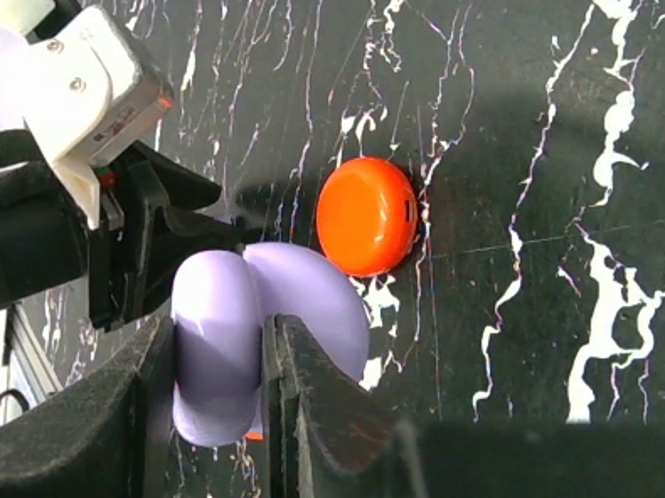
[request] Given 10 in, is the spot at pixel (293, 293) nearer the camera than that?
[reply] Yes.
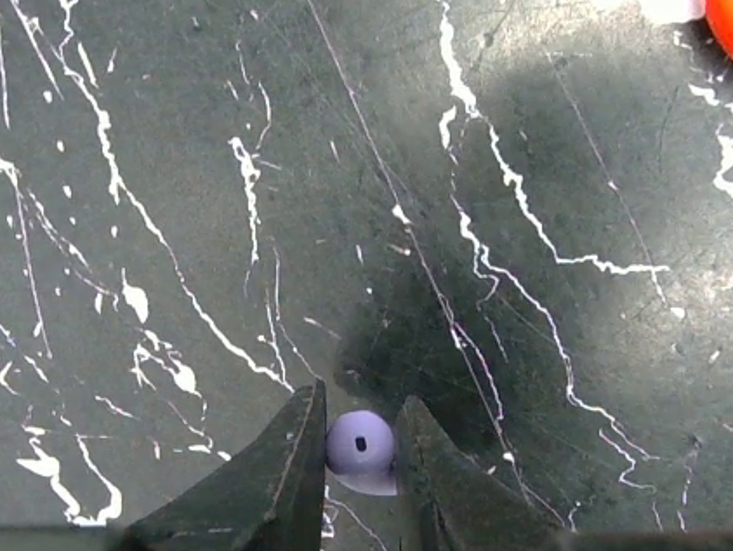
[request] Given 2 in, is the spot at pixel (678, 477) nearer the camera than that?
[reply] No.
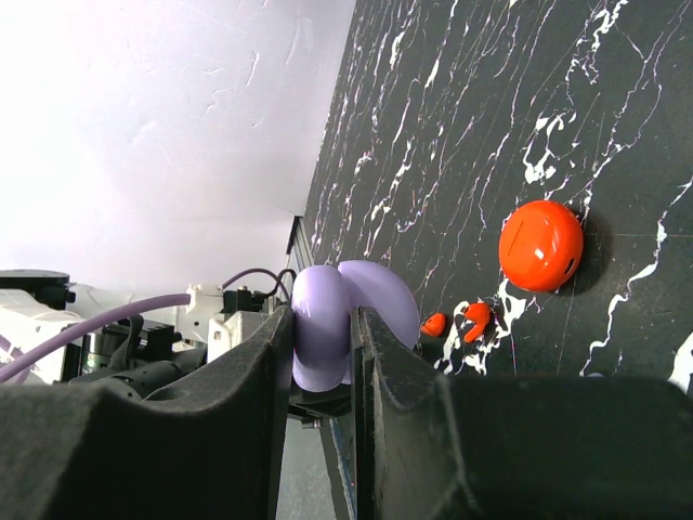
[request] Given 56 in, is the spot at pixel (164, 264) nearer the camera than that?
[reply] Yes.
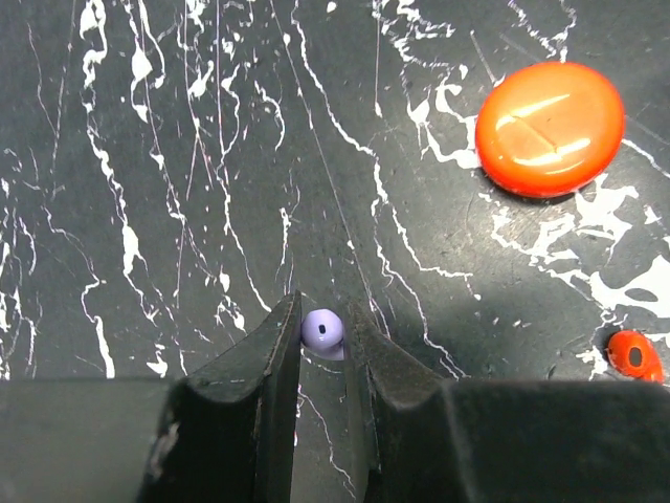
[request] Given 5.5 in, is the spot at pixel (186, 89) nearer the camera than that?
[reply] No.
